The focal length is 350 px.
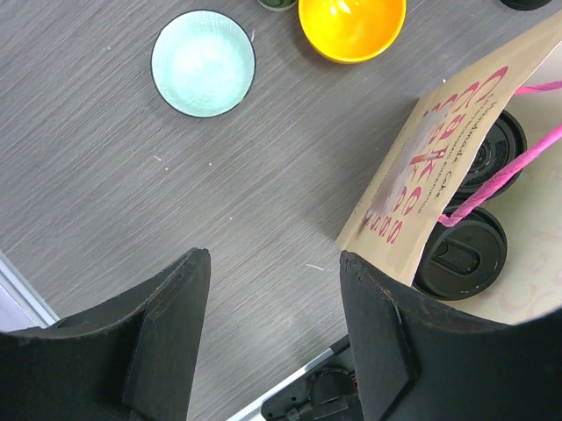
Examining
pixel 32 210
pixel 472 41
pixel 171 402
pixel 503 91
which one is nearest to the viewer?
pixel 171 402

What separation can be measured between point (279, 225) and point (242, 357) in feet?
0.611

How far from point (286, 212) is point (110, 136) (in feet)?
0.793

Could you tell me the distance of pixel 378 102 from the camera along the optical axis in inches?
16.63

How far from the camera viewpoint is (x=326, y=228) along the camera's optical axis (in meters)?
0.441

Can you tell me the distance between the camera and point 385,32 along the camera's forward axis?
371 mm

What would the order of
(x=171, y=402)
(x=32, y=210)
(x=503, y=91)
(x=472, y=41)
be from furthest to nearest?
(x=32, y=210)
(x=472, y=41)
(x=503, y=91)
(x=171, y=402)

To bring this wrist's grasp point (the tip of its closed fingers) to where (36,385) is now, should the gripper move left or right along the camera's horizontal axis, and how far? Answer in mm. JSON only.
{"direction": "left", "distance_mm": 31}

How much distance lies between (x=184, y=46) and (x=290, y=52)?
124 mm

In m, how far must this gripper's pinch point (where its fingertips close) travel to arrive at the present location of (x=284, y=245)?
0.296

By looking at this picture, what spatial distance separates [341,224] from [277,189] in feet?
0.302

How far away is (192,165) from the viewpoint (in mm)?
433

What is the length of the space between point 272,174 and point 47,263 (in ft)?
1.046

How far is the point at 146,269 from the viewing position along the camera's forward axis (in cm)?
44.9

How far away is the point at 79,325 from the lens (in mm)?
67

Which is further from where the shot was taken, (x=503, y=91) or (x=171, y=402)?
(x=503, y=91)

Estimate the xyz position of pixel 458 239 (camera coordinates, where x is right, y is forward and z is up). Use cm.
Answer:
(14.3, 27.7, -2.2)

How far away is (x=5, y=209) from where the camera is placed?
1.450 ft

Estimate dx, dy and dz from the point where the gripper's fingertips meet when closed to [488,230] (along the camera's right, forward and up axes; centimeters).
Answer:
(16.7, 12.2, 0.4)

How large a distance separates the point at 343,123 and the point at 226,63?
0.157 m

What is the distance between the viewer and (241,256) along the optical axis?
1.465 feet

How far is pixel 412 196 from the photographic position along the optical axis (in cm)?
20.4

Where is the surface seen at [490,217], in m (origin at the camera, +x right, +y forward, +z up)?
(0.171, 0.280, -0.005)

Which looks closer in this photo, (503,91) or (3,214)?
(503,91)

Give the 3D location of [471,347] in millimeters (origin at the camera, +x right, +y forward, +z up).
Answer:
(27, 49, -19)

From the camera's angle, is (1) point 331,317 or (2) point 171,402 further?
(1) point 331,317

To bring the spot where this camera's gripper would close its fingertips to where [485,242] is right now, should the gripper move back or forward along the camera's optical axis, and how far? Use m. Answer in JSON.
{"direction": "forward", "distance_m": 0.127}
